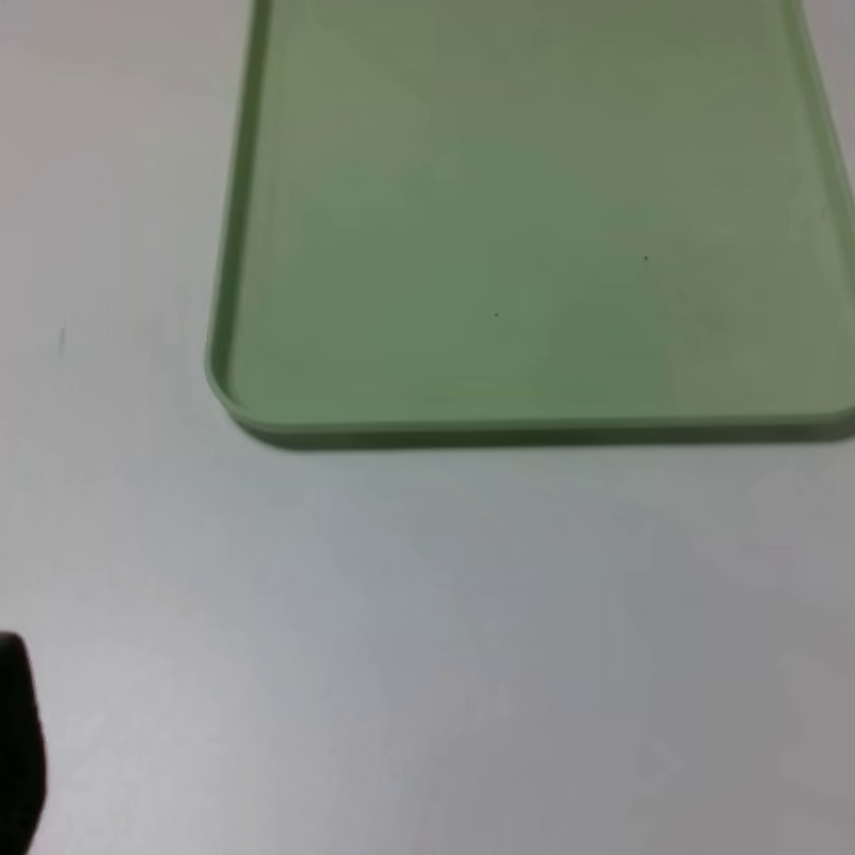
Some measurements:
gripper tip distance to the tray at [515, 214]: 14.1 inches
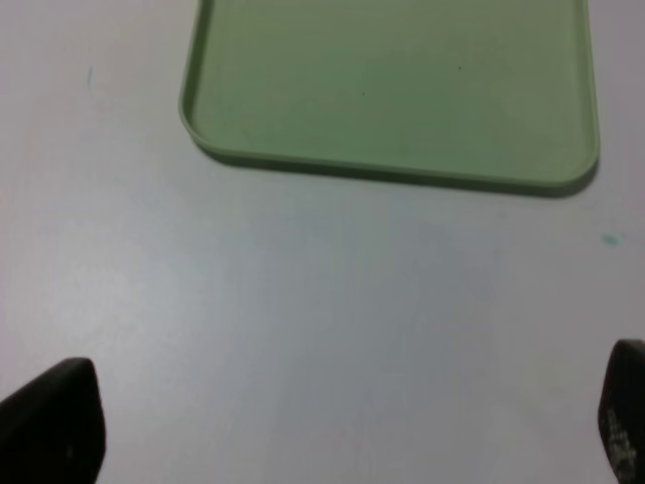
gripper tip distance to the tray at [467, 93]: 12.5 inches
